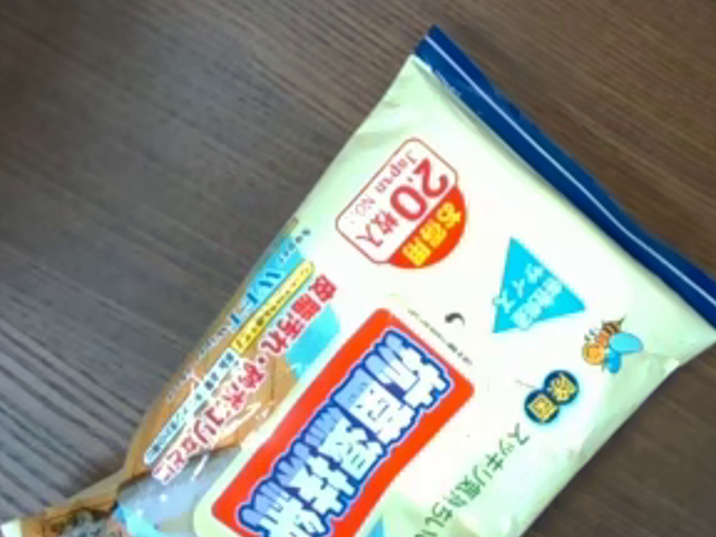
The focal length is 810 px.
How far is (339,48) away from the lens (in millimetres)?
279

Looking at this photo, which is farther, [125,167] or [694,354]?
[125,167]

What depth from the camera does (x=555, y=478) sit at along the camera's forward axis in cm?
25.7

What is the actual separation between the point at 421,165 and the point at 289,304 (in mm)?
60

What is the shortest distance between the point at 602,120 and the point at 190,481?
17.8cm

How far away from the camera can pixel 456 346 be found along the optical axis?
0.25 metres

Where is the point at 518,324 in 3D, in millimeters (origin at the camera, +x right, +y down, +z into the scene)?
(51, 18, 251)

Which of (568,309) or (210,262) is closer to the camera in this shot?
(568,309)

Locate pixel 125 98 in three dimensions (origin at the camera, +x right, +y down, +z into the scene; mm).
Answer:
(-79, -58, 290)

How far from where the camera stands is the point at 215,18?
0.932 feet

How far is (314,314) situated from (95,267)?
0.09 metres

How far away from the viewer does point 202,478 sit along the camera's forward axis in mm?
250

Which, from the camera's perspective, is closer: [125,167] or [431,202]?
[431,202]

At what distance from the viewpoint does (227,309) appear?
0.26m

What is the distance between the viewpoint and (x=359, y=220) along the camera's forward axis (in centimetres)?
25.6

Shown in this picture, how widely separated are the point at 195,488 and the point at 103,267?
3.57 inches

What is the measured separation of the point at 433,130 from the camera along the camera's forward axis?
0.26 metres

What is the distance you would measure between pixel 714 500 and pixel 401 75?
184 millimetres

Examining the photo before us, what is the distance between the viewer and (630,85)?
10.52 inches

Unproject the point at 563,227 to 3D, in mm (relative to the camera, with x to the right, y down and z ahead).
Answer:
(65, -13, 250)

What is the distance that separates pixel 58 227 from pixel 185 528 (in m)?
0.12
